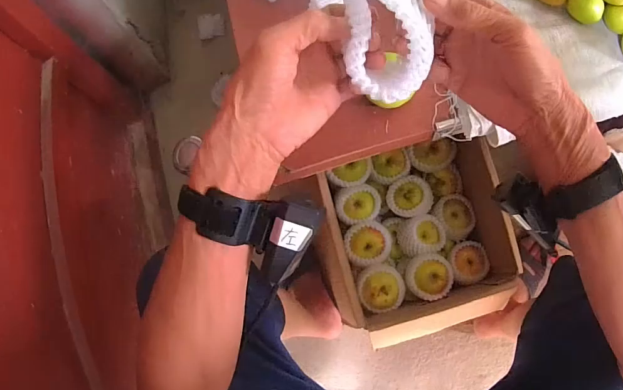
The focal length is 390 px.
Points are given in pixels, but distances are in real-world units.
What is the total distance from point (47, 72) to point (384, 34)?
0.563 metres

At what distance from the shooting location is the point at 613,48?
42.4 centimetres

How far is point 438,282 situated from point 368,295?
124 millimetres

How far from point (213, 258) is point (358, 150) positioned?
0.744 feet

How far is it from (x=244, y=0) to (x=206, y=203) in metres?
0.362

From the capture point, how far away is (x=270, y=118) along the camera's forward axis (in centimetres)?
26.3

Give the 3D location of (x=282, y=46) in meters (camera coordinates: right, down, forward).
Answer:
(-0.021, -0.098, 0.243)

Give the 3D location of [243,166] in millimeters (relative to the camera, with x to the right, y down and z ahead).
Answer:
(-48, -20, 267)

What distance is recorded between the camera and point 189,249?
272 mm

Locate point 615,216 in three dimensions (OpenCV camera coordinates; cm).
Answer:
(22.2, 1.2, 21.9)

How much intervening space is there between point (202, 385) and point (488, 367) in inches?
27.68

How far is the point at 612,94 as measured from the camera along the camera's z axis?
41.0 centimetres

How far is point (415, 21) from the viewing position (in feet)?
0.741

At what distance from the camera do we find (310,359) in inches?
31.26

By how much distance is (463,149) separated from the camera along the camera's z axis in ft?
2.251

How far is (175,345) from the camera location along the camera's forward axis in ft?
0.883

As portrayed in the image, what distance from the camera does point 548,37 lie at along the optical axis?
43.5 centimetres
